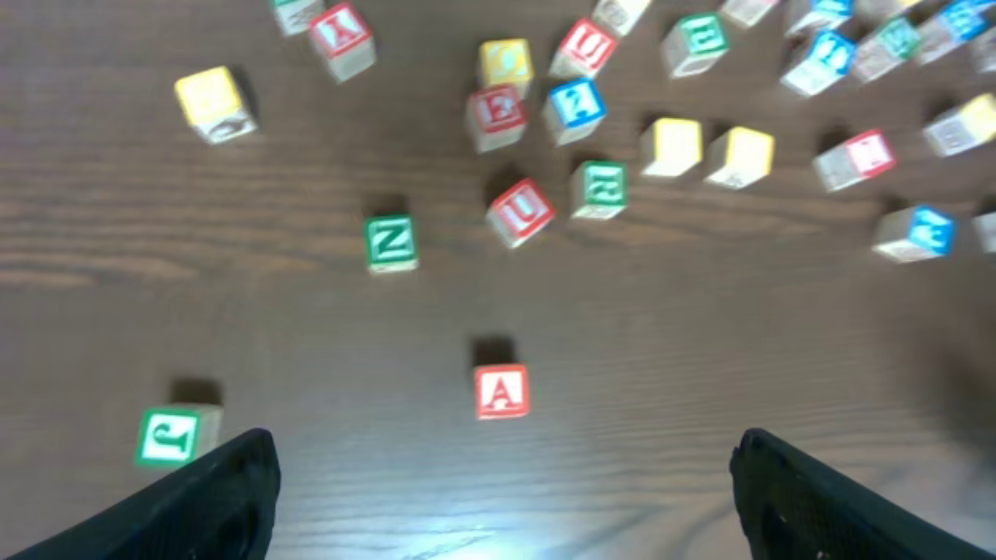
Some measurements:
In the real world, how wide is the yellow cube @ x=673, y=137, in inches?

1.5 inches

Does a 0.7 inches opening suffice to grasp the green-printed cube @ x=392, y=249 across its width?

no

Give me the direct distance from the green-printed cube @ x=392, y=249 to the yellow cube @ x=673, y=137. Measure in inches.

7.9 inches

